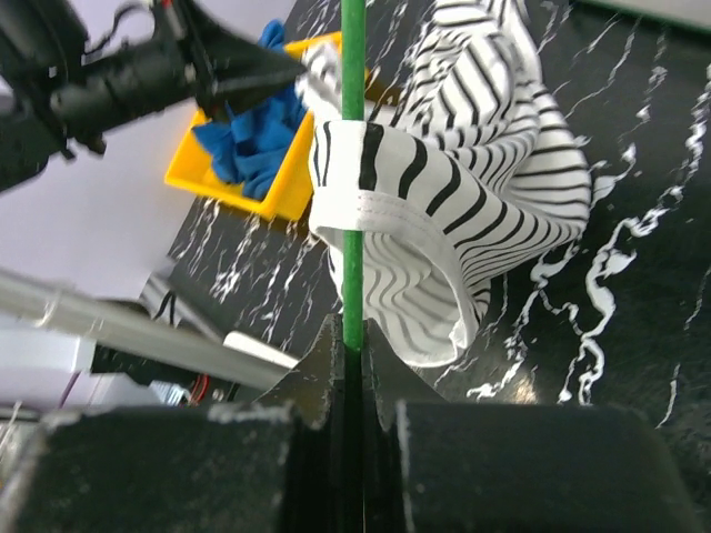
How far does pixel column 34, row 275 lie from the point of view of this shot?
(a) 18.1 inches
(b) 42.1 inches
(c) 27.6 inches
c
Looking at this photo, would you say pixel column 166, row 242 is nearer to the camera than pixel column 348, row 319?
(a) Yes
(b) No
b
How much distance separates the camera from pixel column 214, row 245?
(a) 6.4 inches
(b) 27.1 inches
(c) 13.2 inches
b
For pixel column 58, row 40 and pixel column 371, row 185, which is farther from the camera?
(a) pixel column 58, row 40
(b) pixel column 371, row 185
a
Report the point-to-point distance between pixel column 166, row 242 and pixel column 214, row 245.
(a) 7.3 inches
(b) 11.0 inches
a
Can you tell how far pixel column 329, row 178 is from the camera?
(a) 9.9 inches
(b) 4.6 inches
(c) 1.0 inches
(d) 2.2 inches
b
